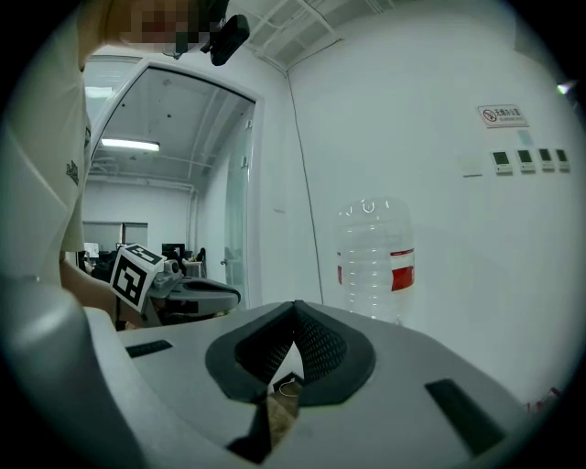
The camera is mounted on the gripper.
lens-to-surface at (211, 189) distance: 2.6 metres
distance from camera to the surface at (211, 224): 2.4 metres
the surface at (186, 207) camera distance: 3.1 metres
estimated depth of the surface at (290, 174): 0.9 metres
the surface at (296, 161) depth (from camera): 0.9 metres
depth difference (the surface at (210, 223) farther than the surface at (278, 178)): 1.7 metres
